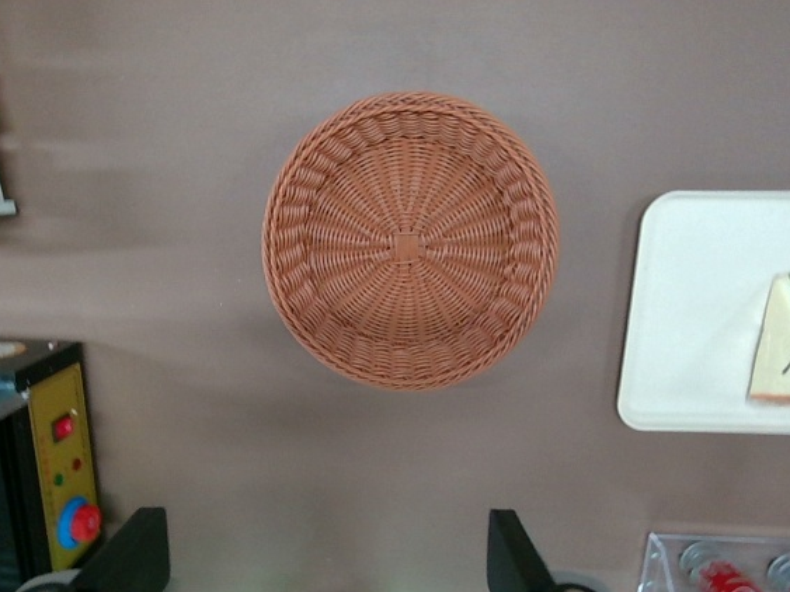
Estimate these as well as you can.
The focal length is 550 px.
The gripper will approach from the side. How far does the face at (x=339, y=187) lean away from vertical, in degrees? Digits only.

89

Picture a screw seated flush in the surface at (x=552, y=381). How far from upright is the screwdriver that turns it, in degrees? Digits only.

0

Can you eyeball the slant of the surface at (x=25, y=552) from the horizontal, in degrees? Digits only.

28

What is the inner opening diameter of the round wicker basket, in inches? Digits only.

10.8

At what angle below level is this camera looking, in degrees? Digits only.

79

